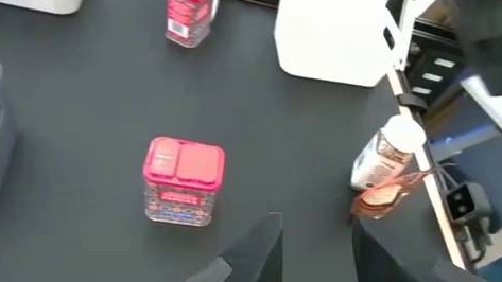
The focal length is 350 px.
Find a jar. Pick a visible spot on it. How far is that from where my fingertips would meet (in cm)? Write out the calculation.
Where the fingertips would meet: at (318, 234), depth ≈ 11.0 cm
Jar: at (183, 171), depth ≈ 30.0 cm
Ahead = object depth − fingertip depth = 30.0 − 11.0 = 19.0 cm
Right of the fingertips ≈ -10.0 cm
Down from the fingertips ≈ -2.2 cm
Straight-line distance = √(ahead² + right² + down²) = √(19.0² + (-10.0)² + (-2.2)²) = 21.6 cm
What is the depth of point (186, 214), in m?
0.343
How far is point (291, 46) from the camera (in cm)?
53.7
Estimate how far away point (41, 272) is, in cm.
29.8
